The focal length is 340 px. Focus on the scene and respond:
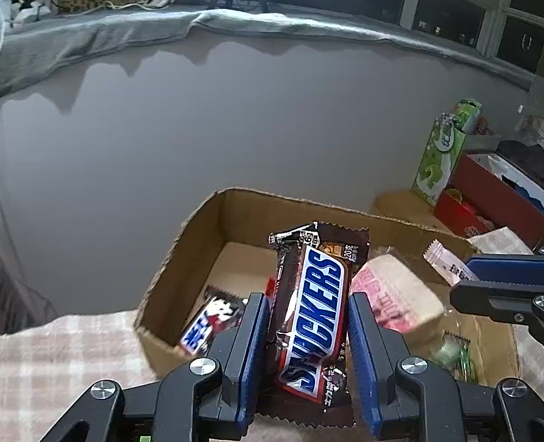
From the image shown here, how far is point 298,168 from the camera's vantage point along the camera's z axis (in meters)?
0.748

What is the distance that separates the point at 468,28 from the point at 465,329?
200.7 centimetres

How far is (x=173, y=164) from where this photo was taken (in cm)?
63.3

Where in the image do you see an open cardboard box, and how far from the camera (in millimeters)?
[184, 235], 251 millimeters

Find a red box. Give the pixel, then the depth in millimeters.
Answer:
[495, 197], 690 millimeters

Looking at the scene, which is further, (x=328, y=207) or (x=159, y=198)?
(x=159, y=198)

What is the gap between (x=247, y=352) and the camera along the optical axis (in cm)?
8.8

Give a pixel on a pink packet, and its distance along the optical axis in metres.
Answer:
(394,295), 0.245 metres

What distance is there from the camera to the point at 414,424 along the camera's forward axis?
0.207 feet

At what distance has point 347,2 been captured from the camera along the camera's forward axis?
1.238 meters

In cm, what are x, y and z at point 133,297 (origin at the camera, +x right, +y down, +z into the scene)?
(-35.5, 19.3, 79.1)

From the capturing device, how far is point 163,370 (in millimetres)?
202

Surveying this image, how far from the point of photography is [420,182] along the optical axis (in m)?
0.912

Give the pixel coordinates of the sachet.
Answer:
(446, 263)

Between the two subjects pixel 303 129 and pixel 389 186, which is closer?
pixel 303 129

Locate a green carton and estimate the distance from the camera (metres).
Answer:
[446, 148], 0.803 metres

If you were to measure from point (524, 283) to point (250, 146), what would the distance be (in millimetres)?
592

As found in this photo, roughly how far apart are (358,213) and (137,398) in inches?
9.97

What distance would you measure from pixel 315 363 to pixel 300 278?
1.21 inches

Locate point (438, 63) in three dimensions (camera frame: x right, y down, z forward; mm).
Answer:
(409, -397, 701)

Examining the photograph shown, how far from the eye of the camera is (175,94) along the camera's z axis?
55.4 cm

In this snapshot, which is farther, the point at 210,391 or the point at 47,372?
the point at 47,372
